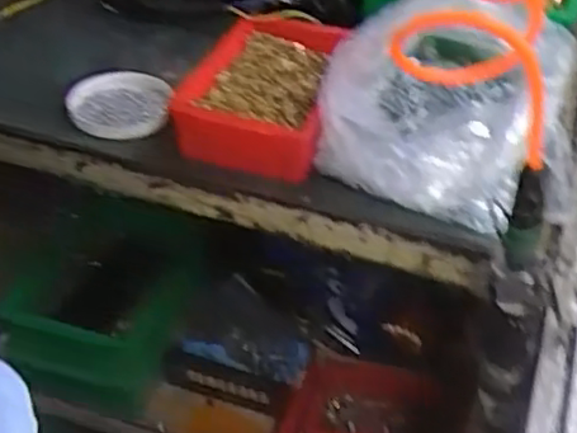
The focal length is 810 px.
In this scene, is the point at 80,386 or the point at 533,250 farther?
the point at 80,386

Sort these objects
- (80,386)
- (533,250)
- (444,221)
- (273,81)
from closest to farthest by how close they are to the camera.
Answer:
(533,250)
(444,221)
(273,81)
(80,386)

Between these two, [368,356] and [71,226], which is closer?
[368,356]

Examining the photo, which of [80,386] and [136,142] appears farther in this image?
[80,386]

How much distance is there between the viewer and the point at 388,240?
0.680 m

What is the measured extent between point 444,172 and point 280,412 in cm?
43.1

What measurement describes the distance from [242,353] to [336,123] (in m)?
0.438

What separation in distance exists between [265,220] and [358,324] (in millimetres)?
346

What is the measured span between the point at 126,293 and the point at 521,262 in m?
0.634

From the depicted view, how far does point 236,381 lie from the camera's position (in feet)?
3.324

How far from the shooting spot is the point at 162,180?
72.6cm

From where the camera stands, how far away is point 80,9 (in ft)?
2.976

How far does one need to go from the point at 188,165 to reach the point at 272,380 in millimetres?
372

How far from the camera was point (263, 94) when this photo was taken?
776mm

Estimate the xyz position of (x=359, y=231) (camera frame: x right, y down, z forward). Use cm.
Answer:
(6.0, 1.3, 68.4)

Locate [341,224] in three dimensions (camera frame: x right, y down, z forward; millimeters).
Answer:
(45, 6, 686)

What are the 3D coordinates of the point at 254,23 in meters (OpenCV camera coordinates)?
(-0.035, -0.197, 0.825)

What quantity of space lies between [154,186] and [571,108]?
42.9 centimetres

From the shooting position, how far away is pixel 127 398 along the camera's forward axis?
98.5 centimetres

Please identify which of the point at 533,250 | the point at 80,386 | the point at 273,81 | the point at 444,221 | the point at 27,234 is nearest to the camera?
the point at 533,250

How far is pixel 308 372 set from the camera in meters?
1.001

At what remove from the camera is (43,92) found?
82.3cm

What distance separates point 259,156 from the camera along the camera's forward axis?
0.716m
